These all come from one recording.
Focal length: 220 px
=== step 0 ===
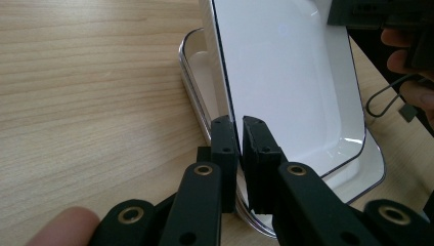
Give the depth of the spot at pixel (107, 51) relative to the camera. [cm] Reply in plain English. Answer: The spot at pixel (107, 51) is at a depth of 15.2 cm.
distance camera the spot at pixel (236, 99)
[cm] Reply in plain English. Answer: The scene depth at the spot at pixel (236, 99) is 13.9 cm.
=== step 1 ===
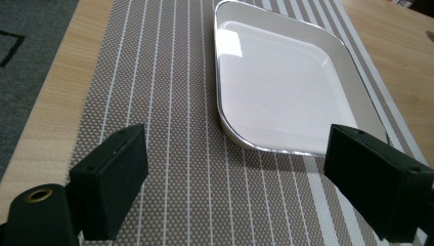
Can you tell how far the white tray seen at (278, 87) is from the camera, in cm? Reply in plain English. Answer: The white tray seen at (278, 87) sits 19.7 cm from the camera.
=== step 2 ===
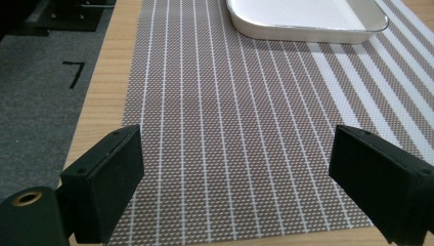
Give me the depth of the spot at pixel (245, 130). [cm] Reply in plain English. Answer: The distance between the lens and the spot at pixel (245, 130) is 14.6 cm.
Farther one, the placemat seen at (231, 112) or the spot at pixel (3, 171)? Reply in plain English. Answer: Between the spot at pixel (3, 171) and the placemat seen at (231, 112), the one that lies farther from the camera is the spot at pixel (3, 171).
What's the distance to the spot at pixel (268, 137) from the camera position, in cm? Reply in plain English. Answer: The spot at pixel (268, 137) has a depth from the camera of 14.5 cm.
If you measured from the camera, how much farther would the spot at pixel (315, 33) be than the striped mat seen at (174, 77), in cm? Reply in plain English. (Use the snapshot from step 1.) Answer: The additional distance from the camera to the spot at pixel (315, 33), beyond the striped mat seen at (174, 77), is 7.8 cm.
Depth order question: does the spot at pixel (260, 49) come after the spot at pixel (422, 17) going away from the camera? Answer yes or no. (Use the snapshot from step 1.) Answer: No
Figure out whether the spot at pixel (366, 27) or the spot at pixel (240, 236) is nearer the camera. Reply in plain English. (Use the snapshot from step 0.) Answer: In the depth comparison of the spot at pixel (240, 236) and the spot at pixel (366, 27), the closer one is the spot at pixel (240, 236).
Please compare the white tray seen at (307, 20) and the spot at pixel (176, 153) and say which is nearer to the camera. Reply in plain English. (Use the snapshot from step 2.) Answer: Depth-wise, of the white tray seen at (307, 20) and the spot at pixel (176, 153), the nearer is the spot at pixel (176, 153).
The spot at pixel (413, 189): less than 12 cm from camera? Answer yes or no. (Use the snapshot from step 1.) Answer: Yes
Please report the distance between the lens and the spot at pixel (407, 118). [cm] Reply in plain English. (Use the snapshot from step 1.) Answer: The camera is separated from the spot at pixel (407, 118) by 24.6 cm.
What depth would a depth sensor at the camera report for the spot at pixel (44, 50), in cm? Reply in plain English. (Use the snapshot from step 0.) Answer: Along the camera's viewing axis, the spot at pixel (44, 50) is 13.3 cm out.
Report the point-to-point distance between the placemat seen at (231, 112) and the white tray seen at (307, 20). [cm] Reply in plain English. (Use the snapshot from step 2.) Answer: The segment joining the placemat seen at (231, 112) and the white tray seen at (307, 20) has a length of 14.6 cm.
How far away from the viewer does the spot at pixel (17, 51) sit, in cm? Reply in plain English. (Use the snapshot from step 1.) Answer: Looking through the camera, the spot at pixel (17, 51) is about 81.8 cm away.
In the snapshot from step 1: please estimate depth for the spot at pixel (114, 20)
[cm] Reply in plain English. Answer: In camera coordinates, the spot at pixel (114, 20) has a depth of 17.1 cm.
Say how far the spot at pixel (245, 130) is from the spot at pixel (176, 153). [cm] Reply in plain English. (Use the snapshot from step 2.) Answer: distance from the spot at pixel (245, 130) to the spot at pixel (176, 153) is roughly 4.6 cm
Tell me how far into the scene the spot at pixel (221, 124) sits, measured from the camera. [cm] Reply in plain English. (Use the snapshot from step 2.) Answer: The spot at pixel (221, 124) sits 14.7 cm from the camera.
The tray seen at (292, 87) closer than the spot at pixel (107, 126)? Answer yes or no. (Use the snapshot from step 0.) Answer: No
